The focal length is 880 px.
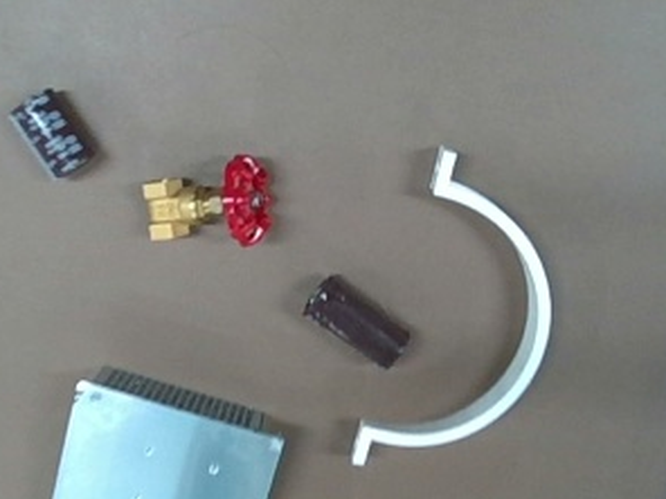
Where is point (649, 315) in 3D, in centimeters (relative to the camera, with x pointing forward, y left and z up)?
(54.5, -19.1, -4.1)

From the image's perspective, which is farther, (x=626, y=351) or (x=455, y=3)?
(x=626, y=351)

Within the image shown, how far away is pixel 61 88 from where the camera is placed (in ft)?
1.71

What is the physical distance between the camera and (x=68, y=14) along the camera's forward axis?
0.51 meters

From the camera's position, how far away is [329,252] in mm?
538

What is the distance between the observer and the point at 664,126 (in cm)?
52.6

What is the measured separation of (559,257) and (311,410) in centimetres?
17.9

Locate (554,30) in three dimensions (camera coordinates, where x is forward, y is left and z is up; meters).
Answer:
(0.516, -0.124, 0.122)

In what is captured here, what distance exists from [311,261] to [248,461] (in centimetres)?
12.9

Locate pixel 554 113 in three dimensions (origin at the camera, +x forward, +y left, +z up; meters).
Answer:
(0.524, -0.127, 0.077)

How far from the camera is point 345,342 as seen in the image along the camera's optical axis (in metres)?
0.55

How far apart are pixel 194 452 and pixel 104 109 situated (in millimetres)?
215

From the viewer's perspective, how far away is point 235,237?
0.49 meters

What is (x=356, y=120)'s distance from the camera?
524 millimetres

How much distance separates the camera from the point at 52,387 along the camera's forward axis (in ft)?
1.81

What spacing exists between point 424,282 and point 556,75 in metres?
0.14

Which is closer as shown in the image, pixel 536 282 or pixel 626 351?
pixel 536 282

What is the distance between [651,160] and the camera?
529mm

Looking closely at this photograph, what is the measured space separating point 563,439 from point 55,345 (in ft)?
1.09

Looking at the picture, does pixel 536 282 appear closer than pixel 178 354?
Yes

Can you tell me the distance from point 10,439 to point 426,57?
359 millimetres
